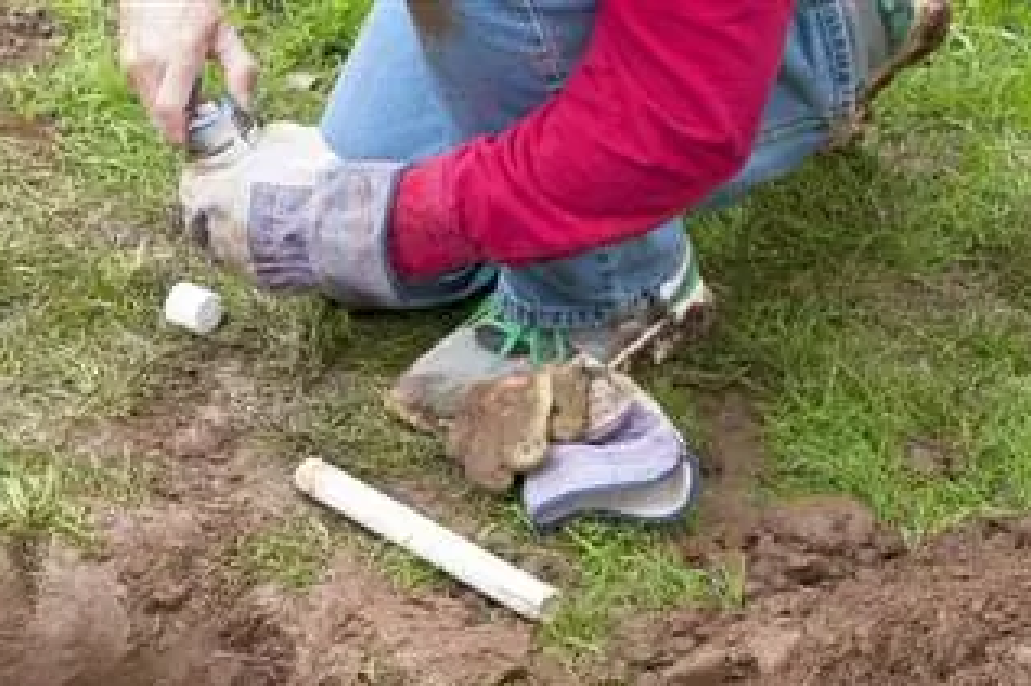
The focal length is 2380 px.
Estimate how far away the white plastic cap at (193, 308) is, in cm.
347.1
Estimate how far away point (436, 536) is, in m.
3.100
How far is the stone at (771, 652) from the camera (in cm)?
288.1
